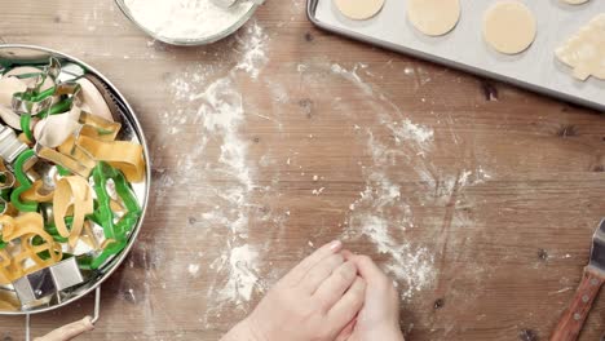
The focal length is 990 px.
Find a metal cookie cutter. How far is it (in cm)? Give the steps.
Pixel: (48, 280)
Opposite edges: (17, 293), (79, 269)
Apparent size = sqrt((79 - 17)^2 + (293 - 269)^2) = 66 px
Real size ≈ 7.5 cm
Depth = focal length * real size / apparent size = 990 * 7.5 / 66 = 112.5 cm
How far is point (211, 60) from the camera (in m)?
1.171
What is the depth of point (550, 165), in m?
1.154
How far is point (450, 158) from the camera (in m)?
1.158
